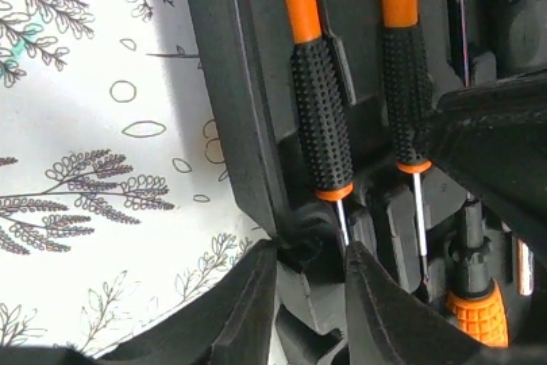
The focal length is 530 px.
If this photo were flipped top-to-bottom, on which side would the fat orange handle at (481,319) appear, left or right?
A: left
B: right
B
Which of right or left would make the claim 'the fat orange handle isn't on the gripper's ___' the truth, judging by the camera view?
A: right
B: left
B
